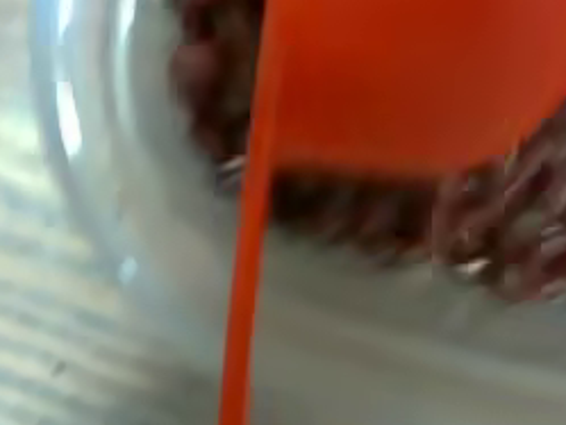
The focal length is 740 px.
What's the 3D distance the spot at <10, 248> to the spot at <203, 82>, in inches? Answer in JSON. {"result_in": 2.0}
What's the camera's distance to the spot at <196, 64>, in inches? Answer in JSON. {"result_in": 5.1}
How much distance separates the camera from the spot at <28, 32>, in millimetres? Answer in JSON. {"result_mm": 139}
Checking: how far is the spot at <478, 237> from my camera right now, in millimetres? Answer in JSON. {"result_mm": 125}
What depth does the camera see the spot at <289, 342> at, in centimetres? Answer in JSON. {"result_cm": 15.0}
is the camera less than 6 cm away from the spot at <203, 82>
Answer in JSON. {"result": false}
